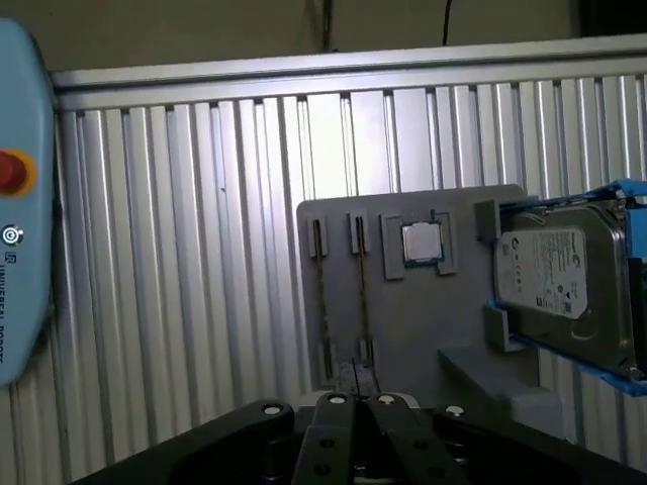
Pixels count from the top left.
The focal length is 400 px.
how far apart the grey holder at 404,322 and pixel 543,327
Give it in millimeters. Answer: It comes to 112 mm.
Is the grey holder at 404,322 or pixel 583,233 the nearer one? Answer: Pixel 583,233, it seems.
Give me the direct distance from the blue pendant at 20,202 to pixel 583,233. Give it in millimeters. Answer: Straight line: 407 mm.
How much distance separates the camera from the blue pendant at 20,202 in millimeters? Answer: 315 mm or so.
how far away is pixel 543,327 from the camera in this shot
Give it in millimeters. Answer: Looks like 289 mm.
